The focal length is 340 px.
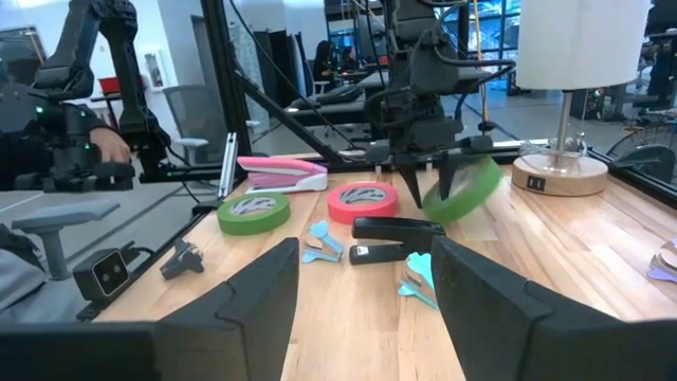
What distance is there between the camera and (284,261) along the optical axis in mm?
85

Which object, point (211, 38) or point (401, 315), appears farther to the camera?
point (211, 38)

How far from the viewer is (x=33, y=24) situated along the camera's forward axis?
12.985ft

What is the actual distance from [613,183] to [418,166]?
0.338m

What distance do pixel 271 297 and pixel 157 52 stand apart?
515.5cm

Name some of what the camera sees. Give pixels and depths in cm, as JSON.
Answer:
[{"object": "roll", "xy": [463, 189], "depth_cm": 46.0}]

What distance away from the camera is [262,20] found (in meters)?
4.305

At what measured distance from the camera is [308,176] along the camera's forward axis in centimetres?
67.6

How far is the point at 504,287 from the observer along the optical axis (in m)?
0.072

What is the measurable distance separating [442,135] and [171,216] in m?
0.582

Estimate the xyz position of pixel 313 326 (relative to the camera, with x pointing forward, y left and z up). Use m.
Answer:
(0.339, 0.021, -0.132)

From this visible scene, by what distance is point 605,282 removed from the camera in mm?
354

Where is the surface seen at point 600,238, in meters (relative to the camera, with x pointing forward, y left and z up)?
(0.427, -0.332, -0.058)

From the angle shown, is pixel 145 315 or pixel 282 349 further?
pixel 145 315

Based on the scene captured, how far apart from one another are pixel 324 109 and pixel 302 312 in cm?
106.9

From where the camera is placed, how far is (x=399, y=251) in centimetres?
42.0

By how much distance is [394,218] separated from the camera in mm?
430

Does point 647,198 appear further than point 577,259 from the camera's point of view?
Yes
